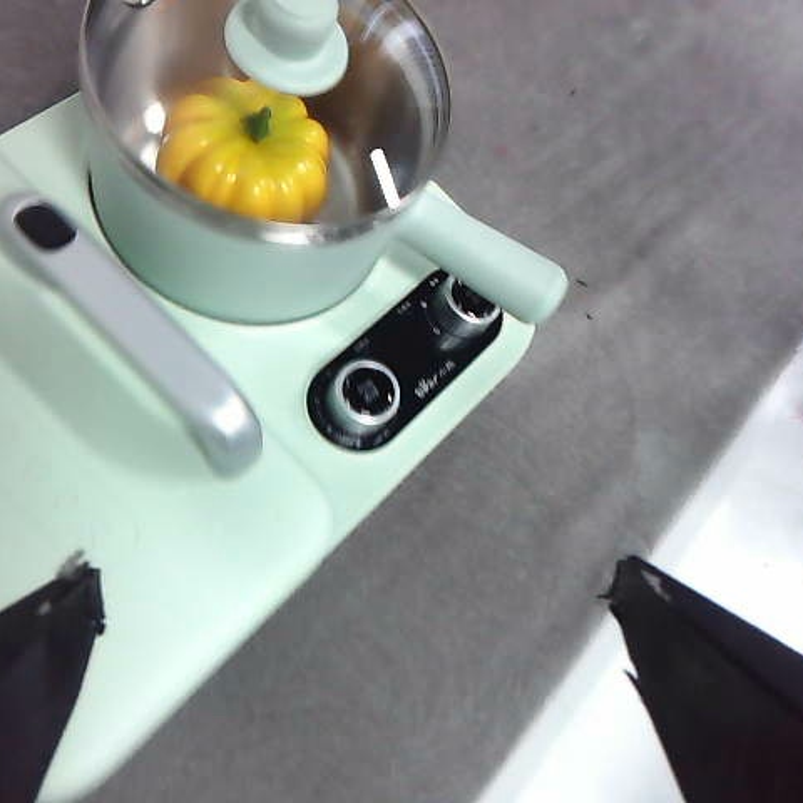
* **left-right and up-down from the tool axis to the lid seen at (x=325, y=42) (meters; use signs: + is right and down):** (-0.014, -0.098)
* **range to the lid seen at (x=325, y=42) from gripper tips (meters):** 0.243
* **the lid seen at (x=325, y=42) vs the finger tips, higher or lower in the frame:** higher
